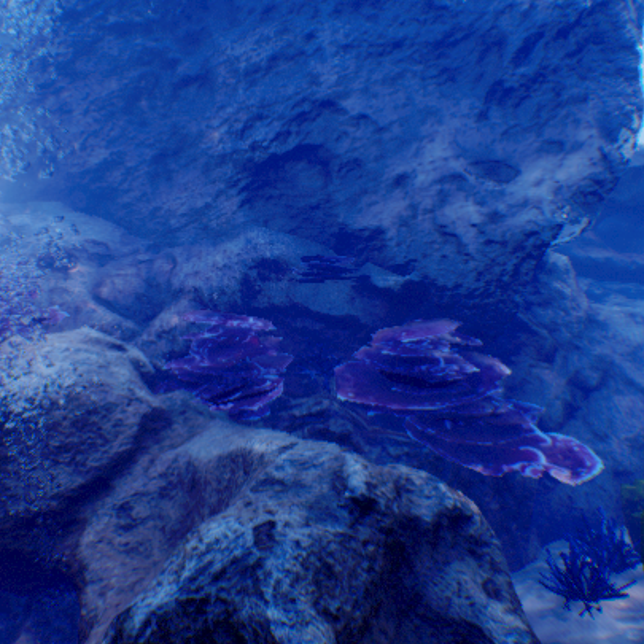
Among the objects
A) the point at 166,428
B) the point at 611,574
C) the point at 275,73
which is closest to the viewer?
the point at 166,428

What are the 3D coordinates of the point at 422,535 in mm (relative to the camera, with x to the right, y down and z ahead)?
(602, 1315, 3474)

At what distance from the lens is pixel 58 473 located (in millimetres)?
3872

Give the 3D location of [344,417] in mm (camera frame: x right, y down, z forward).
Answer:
(183, 900, 5173)

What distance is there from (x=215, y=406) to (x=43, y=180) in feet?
17.1

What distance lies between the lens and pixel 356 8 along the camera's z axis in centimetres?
660

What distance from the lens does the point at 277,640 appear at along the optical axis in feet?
7.96

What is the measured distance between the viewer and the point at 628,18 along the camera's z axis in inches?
250

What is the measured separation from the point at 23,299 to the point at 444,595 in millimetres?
5597

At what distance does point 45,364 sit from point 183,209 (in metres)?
3.64

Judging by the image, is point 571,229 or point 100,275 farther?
point 100,275

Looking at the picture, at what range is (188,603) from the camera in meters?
2.55

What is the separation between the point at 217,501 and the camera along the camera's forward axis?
3809mm

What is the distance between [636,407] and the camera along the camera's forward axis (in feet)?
23.0

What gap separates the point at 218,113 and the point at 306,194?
169 centimetres

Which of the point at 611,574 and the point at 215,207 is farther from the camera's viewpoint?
the point at 215,207

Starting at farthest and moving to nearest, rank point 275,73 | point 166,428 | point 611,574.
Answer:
point 275,73
point 611,574
point 166,428

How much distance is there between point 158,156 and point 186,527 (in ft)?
17.5

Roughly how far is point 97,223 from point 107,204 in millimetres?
348

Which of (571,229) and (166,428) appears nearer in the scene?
(166,428)

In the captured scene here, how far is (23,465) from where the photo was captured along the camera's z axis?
12.2ft

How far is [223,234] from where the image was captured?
692 centimetres

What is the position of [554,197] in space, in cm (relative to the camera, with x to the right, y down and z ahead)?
(261, -146, 602)
